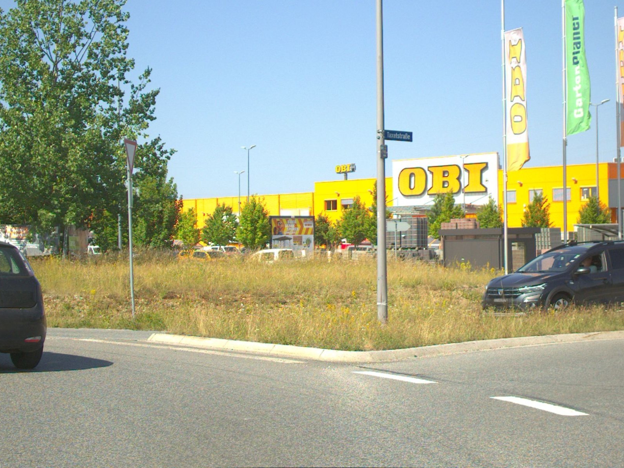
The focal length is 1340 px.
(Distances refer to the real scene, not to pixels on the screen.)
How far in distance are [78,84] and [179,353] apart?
27106mm

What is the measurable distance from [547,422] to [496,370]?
5112mm

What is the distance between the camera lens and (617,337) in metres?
21.6

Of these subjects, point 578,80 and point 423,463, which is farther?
point 578,80

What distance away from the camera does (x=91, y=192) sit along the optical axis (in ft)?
148

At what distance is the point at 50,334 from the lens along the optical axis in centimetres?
1394

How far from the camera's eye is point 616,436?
32.0 ft

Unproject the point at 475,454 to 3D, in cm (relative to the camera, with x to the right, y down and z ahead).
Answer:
(109, 146, 890)

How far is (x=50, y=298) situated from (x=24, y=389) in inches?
56.5

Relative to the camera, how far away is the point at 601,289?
86.8 ft

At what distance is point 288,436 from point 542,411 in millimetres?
2530

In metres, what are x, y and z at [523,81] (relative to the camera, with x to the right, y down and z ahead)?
(6.59, -4.72, 41.47)

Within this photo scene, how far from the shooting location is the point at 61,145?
1743 inches

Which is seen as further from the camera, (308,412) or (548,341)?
(548,341)

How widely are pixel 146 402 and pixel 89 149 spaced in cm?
2927

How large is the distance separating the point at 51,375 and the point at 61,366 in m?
0.39

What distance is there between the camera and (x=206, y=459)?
873cm

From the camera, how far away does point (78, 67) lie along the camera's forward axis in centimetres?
4356

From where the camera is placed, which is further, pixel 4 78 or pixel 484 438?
pixel 4 78

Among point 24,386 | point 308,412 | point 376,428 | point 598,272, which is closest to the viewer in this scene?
point 376,428

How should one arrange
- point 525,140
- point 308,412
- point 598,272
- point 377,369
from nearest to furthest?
point 308,412, point 377,369, point 598,272, point 525,140

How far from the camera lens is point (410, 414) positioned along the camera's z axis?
10.9 m

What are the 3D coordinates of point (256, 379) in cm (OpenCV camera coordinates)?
(-57, 149, 1374)
